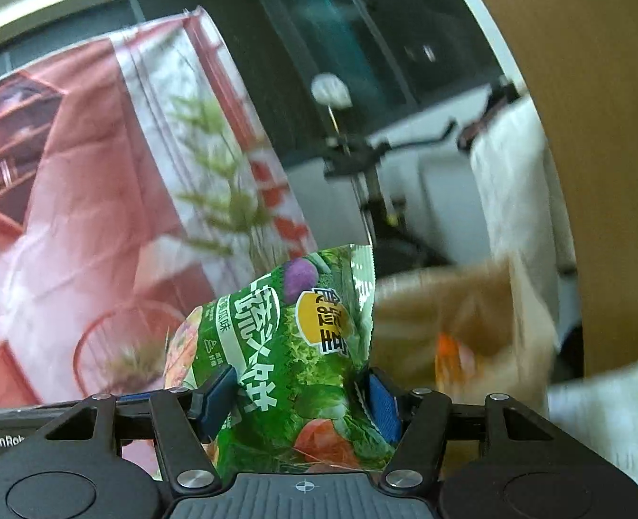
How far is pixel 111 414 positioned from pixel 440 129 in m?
1.402

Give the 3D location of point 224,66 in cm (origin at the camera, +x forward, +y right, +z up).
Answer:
(110.4, -32.9, 70.1)

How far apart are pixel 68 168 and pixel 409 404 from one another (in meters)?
1.108

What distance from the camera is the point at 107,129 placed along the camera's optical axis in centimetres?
89.5

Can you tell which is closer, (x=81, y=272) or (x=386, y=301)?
(x=386, y=301)

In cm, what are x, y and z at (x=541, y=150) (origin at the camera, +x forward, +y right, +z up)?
(58.0, 44.3, 22.6)

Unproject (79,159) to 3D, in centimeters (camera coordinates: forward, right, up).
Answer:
(84.8, -70.3, 31.4)

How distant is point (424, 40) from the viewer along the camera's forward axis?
124.7 cm

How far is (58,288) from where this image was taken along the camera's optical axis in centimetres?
79.7

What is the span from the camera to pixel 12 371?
68.6cm

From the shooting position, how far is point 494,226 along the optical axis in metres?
0.737

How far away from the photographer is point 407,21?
49.26 inches

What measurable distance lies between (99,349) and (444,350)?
3.035ft

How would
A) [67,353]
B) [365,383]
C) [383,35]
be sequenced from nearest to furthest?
[365,383] → [67,353] → [383,35]

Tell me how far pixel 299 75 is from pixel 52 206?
1.475 metres

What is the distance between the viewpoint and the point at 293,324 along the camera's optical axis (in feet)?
0.420

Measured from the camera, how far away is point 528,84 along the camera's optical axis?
0.424 metres

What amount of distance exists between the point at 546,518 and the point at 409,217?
1609 mm

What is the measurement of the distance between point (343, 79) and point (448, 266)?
3.761 feet

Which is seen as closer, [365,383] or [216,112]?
[365,383]

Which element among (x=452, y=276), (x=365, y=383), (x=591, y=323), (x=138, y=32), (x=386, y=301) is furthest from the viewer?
(x=138, y=32)

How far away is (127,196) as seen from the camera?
92.6 cm

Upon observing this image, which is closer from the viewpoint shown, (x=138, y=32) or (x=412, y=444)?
(x=412, y=444)
